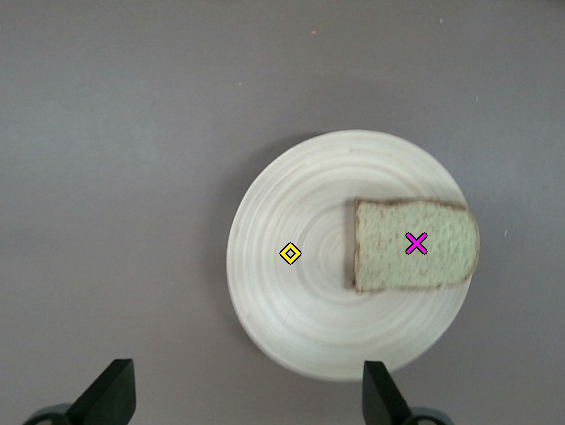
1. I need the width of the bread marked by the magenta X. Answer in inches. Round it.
about 6in
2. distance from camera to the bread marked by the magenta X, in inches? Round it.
about 18in
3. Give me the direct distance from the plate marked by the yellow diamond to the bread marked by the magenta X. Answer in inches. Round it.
about 6in
